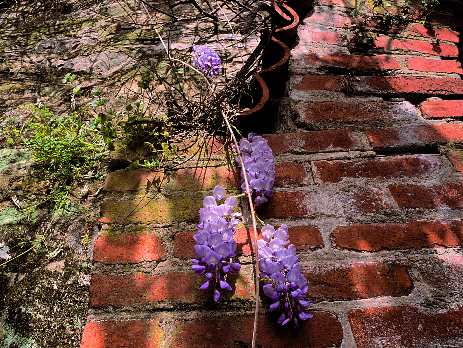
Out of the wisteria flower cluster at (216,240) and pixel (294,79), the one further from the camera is pixel (294,79).
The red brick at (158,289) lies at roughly 44.5 centimetres from the camera.
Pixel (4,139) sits 64.7 centimetres from the camera.
